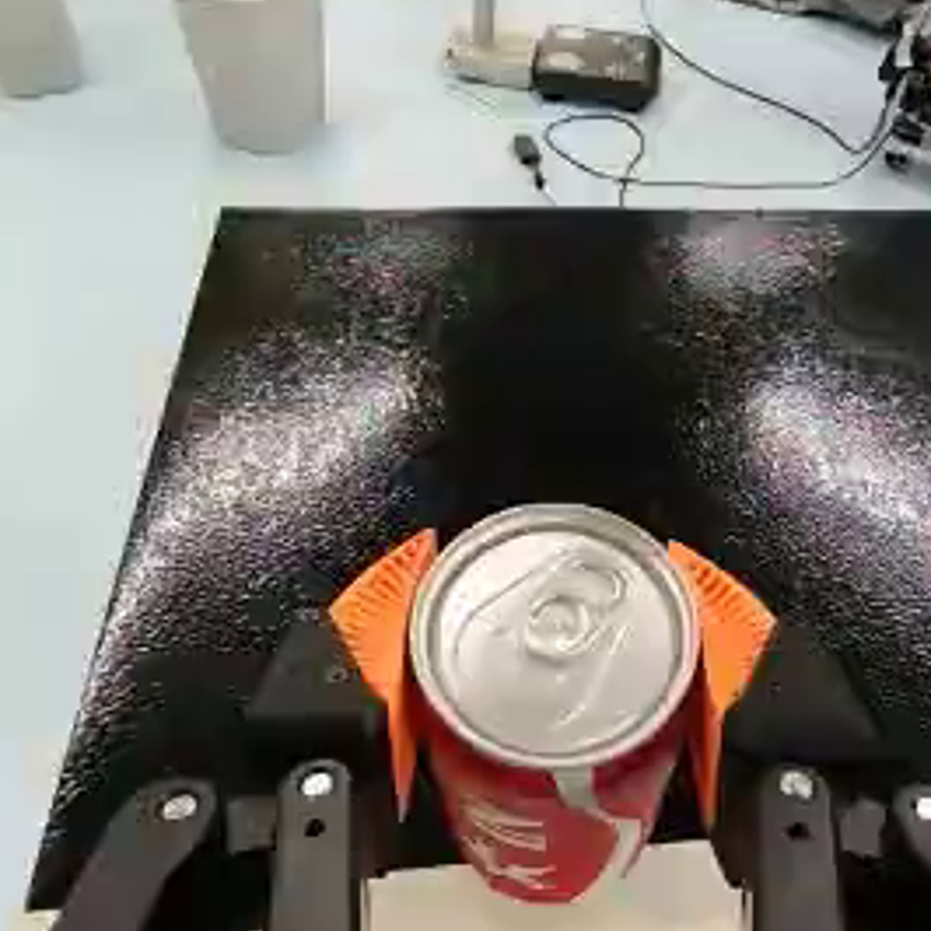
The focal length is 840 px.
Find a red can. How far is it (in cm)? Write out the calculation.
Pixel: (554, 621)
Edges: (425, 703), (680, 703)
Size in the image = 680 − 425 = 255 px
Real size ≈ 4.8 cm
Distance = focal length × real size ÷ size in the image = 840 × 4.8 ÷ 255 = 15.8 cm
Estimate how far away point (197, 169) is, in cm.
196.3
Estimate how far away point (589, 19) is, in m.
2.77
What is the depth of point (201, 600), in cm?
30.0
